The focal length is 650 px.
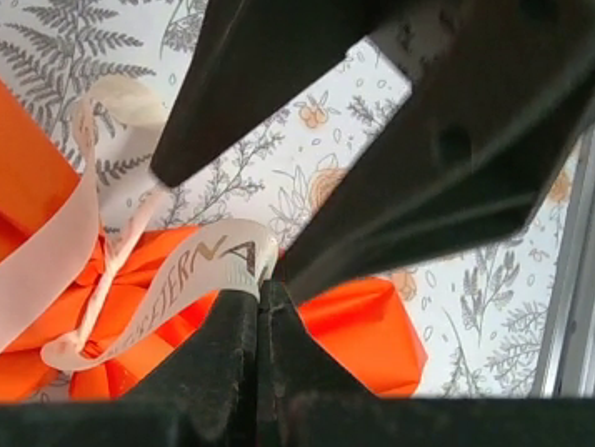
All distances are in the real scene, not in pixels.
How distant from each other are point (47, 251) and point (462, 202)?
0.512 ft

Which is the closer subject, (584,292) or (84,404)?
(84,404)

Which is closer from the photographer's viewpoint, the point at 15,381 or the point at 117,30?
the point at 15,381

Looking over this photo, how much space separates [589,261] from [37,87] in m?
0.350

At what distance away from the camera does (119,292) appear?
25.7 centimetres

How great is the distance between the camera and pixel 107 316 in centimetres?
25.3

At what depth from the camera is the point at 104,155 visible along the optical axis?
319mm

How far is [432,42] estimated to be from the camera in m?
0.166

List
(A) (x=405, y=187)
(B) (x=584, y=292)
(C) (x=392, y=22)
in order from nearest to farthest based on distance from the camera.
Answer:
(A) (x=405, y=187) → (C) (x=392, y=22) → (B) (x=584, y=292)

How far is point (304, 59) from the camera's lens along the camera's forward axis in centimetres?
18.8

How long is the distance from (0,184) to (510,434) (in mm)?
232

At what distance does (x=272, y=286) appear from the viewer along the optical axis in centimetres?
13.7

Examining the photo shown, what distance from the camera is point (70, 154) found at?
0.312 m

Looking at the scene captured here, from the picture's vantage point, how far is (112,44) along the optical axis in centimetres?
33.6

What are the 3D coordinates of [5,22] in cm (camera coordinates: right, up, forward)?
(-14.7, 10.1, 31.5)

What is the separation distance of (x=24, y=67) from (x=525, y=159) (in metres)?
0.256

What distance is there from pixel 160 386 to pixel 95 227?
0.181 meters

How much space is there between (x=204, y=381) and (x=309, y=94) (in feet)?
1.006

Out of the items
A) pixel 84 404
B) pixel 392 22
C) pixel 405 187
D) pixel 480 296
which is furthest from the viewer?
pixel 480 296

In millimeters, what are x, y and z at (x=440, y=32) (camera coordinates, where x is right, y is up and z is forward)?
(34, 46, 159)

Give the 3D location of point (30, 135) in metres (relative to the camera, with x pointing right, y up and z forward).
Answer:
(-0.101, 0.033, 0.239)

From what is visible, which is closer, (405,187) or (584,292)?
(405,187)

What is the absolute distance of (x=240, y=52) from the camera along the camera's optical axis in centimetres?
16.7
